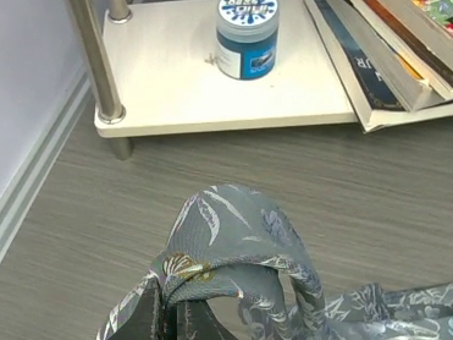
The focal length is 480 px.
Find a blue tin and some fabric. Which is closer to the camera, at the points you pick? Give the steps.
Blue tin: at (248, 9), depth ≈ 47.2 cm
Fabric: at (235, 241), depth ≈ 14.7 cm
Comparison: 14.7 < 47.2
Closer to the camera: fabric
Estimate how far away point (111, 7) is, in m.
0.574
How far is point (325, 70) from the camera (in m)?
0.519
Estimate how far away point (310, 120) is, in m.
0.502
